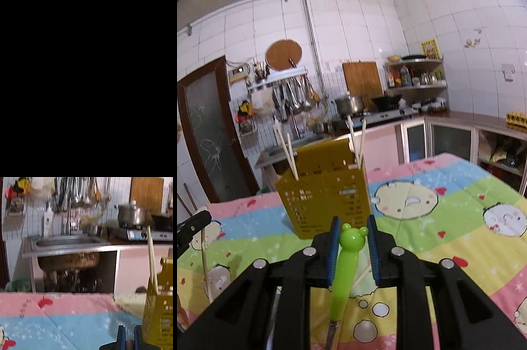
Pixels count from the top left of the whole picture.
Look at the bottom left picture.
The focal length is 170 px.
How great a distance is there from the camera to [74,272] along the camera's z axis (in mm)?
1483

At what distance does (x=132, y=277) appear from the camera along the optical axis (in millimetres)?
1327

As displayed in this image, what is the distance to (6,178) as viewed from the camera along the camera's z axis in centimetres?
125.8

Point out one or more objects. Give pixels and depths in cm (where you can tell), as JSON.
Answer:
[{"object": "steel sink", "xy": [67, 241]}, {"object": "pot", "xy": [132, 214], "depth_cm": 132.6}, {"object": "cartoon-print quilt", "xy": [16, 323], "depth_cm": 36.0}]

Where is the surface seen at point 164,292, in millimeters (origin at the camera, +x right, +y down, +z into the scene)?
(146, 53, 303)

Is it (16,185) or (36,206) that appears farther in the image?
(36,206)

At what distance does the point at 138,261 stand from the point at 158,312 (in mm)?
1098

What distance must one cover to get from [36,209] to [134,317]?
1.347m

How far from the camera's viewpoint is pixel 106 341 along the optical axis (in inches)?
12.08

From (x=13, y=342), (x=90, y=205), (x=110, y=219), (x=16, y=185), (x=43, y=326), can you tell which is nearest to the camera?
(x=13, y=342)

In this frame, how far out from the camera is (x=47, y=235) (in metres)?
1.471

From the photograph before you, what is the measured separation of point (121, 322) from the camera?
0.359 metres

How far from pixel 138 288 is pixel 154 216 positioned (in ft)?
2.284

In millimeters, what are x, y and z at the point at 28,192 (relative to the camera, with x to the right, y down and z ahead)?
(-492, -578, 1289)

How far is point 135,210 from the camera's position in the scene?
1.315m

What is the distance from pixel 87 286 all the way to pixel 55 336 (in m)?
1.250

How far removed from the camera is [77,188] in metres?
1.413

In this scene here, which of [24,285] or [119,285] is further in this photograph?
[24,285]
